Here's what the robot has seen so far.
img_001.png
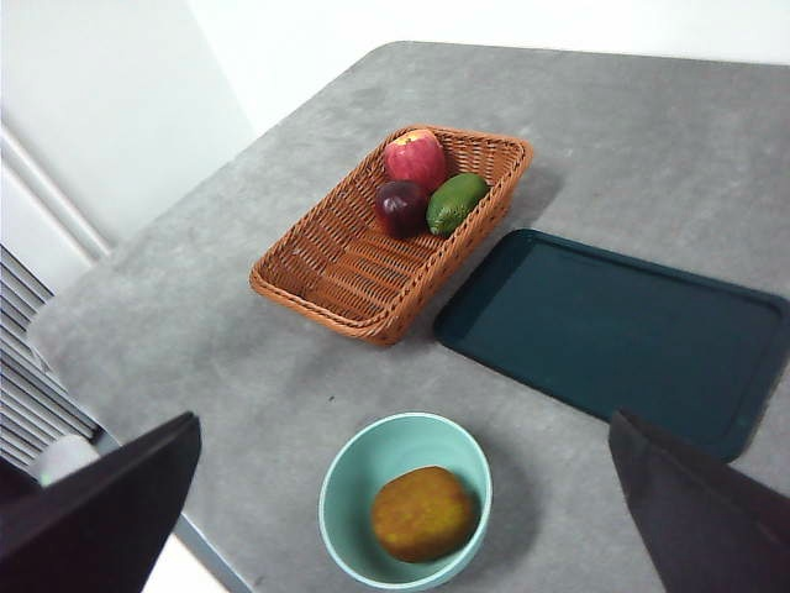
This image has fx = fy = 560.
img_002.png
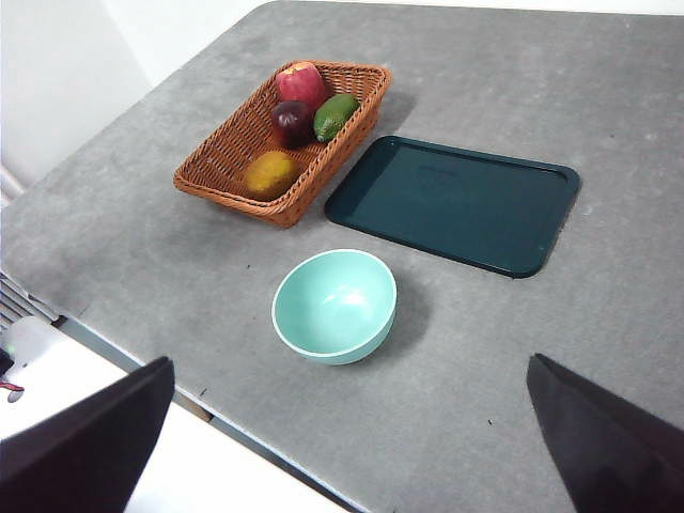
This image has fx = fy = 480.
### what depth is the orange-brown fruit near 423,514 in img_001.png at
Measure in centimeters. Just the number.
38

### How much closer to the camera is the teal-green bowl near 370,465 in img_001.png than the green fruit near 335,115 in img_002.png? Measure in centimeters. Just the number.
22

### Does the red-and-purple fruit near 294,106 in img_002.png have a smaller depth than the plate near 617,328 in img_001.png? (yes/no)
No

